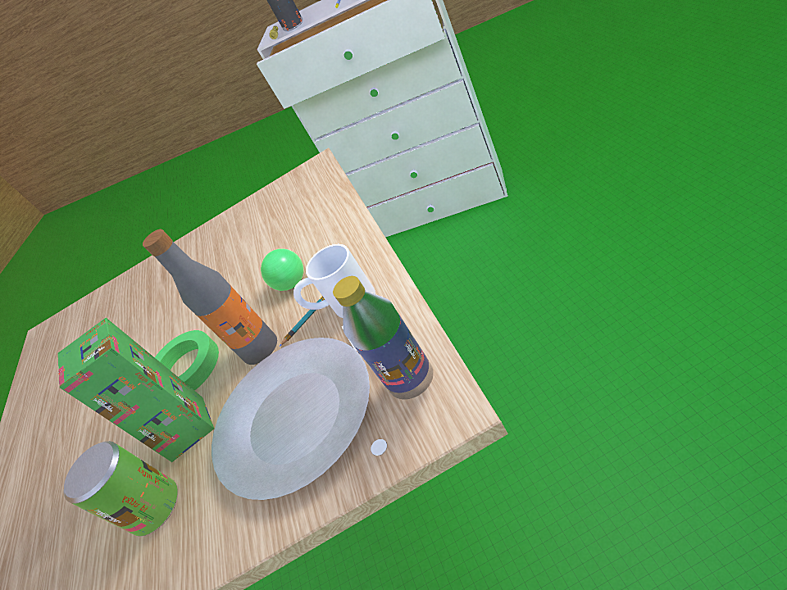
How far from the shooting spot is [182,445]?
2.391ft

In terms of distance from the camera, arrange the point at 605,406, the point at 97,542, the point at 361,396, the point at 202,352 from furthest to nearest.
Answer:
the point at 605,406
the point at 202,352
the point at 97,542
the point at 361,396

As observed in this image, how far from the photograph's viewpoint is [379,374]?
2.012 feet

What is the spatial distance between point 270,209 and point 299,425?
1.795 ft

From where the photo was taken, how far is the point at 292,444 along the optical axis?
2.175ft

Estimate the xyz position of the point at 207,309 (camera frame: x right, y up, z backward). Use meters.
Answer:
(-0.242, -0.019, -0.715)

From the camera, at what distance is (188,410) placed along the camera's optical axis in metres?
0.708

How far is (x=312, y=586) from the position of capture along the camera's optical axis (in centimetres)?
131.6

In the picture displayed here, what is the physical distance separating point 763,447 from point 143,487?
3.768 feet

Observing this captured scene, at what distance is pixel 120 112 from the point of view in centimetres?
350.5

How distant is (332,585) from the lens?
1.297 meters

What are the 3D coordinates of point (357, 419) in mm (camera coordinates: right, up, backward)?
(-41, -143, -630)

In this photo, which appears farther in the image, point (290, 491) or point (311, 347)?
point (311, 347)

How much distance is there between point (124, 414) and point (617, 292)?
1274 mm

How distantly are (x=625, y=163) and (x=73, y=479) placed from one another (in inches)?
70.47

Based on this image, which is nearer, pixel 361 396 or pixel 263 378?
pixel 361 396

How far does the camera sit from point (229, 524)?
62.9 cm
